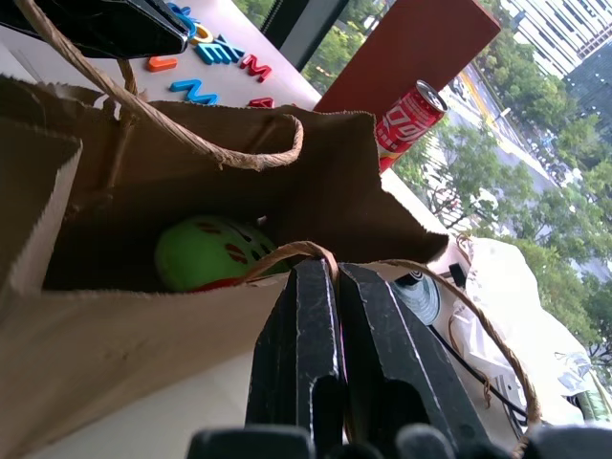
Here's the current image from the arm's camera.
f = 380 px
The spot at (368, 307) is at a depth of 7.0 cm.
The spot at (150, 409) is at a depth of 21.2 cm.
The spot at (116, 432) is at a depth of 19.5 cm.
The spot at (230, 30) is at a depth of 60.6 cm.
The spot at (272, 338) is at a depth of 6.7 cm.
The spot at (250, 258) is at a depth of 24.7 cm.
